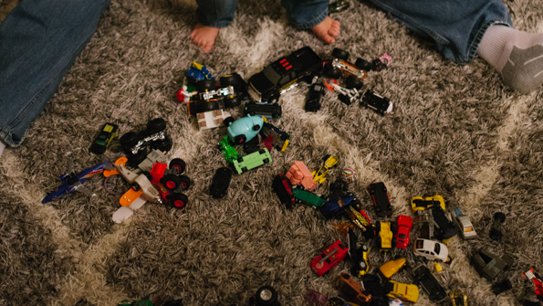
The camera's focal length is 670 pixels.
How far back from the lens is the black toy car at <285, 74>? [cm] 130.9
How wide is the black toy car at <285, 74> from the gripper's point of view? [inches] 2.4
